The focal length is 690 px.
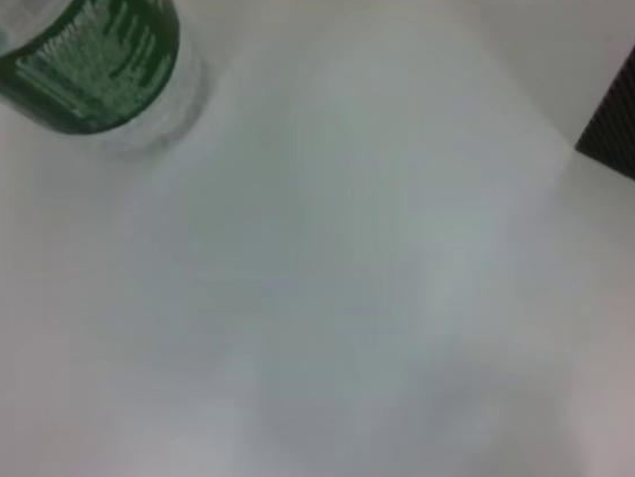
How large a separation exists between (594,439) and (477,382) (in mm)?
36

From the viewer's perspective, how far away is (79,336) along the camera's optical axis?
238 mm

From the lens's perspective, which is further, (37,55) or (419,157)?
(419,157)

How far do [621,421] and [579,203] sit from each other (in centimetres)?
6.6

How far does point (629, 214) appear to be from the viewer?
8.31 inches

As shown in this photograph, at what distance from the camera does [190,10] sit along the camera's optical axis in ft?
0.834

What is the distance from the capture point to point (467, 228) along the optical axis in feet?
0.721

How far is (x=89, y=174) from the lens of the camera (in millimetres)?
249

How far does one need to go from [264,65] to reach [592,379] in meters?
0.149

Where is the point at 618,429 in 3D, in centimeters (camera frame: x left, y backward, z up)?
(-8.8, -20.0, -5.6)

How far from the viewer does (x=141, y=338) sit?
9.21 inches

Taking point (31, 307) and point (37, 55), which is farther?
point (31, 307)

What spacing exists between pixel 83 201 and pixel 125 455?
88 millimetres

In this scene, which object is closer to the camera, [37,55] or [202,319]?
[37,55]

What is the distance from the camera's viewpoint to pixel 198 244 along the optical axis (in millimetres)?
236

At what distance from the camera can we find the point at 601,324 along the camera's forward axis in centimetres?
20.7

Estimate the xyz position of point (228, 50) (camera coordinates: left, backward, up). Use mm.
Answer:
(31, -248, 67)

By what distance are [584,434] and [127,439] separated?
0.468 feet

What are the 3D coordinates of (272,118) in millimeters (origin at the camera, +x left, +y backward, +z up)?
(16, -240, 41)

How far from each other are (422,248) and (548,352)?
0.050 meters

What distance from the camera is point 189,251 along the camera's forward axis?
23.7 centimetres
